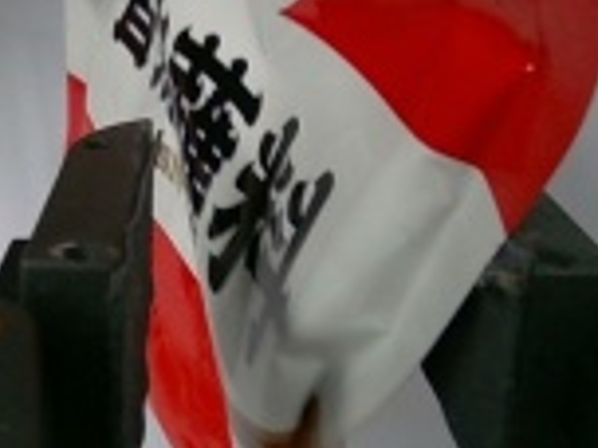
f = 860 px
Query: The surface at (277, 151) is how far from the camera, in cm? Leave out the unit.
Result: 9.4
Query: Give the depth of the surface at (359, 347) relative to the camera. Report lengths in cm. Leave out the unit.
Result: 8.4
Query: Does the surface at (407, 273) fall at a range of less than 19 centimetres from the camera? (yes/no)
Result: yes
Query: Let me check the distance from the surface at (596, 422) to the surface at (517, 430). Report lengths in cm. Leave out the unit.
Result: 0.7
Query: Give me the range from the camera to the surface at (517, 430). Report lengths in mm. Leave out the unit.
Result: 81
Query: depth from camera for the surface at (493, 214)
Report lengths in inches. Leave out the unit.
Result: 3.0
